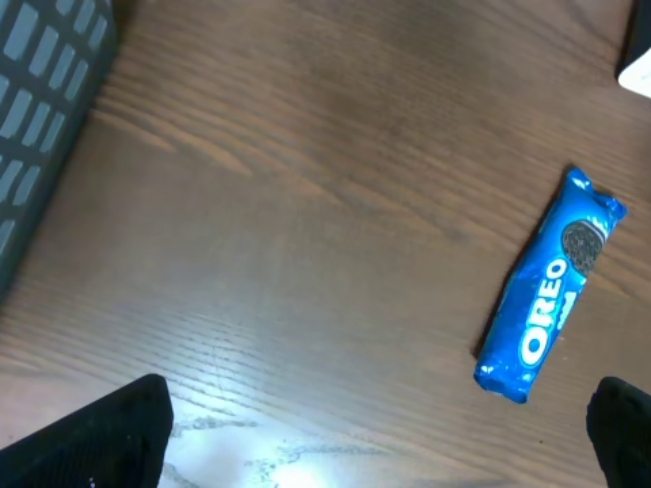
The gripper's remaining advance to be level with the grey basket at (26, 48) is 6.6 in.
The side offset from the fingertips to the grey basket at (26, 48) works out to 6.9 in left.
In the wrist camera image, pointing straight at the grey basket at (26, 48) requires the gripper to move up.
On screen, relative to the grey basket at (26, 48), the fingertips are lower.
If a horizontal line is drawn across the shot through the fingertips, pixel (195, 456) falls below it.
